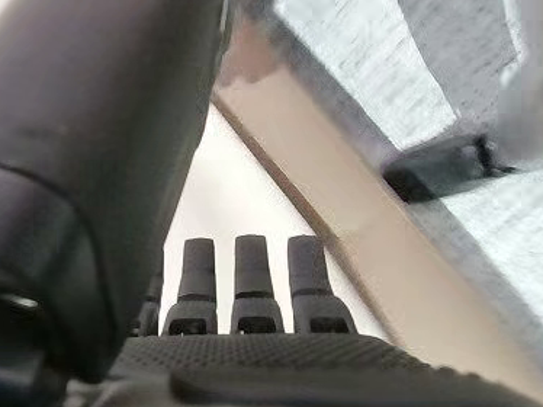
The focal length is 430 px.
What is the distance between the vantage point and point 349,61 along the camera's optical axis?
2.223 feet

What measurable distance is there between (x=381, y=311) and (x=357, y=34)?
43.5cm

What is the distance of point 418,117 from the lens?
2.124 ft

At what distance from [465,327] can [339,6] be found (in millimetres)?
489

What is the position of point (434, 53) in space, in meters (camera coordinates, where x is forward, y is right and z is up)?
(0.644, 0.207, 0.196)

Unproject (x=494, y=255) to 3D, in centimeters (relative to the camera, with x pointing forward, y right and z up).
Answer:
(63.9, 28.3, -6.9)

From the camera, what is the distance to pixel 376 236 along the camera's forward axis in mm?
410

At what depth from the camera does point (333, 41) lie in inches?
27.11

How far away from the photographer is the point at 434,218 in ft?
2.154

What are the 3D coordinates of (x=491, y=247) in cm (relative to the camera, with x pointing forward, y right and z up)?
(63.9, 27.9, -5.9)

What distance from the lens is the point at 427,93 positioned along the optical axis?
0.644 metres

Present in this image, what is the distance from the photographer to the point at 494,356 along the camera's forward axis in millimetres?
398

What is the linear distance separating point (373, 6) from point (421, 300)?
1.471 feet

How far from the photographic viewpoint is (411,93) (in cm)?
65.0

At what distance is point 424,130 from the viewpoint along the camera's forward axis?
64.5cm
